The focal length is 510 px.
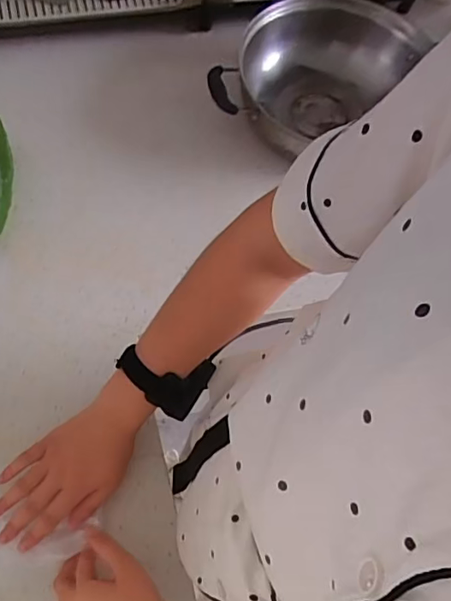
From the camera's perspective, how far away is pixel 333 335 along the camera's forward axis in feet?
0.860

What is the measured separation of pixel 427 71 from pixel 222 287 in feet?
0.648

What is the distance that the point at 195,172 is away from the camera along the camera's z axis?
2.296 feet

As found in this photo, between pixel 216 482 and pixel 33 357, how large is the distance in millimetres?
279

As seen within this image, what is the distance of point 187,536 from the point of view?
16.53 inches

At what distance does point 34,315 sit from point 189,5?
48.9 cm

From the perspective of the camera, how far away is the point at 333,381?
244mm

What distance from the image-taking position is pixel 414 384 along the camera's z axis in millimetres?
205

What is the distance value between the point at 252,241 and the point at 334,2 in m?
0.533

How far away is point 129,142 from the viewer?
0.700m

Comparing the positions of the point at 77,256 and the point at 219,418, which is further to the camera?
the point at 77,256

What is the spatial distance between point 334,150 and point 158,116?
46.0 cm

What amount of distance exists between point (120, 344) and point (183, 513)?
0.214 meters

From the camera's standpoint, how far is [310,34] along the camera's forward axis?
77.3 centimetres

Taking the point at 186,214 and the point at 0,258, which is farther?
the point at 186,214

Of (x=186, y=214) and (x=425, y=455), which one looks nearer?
(x=425, y=455)

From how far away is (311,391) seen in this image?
0.257 m

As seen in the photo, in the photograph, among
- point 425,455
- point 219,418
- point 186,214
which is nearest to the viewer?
point 425,455

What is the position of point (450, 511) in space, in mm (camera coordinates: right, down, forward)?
(75, 74, 187)

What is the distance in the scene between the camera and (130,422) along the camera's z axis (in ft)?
1.559

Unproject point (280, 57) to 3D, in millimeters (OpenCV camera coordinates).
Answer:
(63, -326, 765)

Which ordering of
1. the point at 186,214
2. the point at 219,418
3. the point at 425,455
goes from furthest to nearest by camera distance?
1. the point at 186,214
2. the point at 219,418
3. the point at 425,455

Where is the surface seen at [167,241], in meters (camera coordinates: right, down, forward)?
(-0.079, -0.070, 0.647)
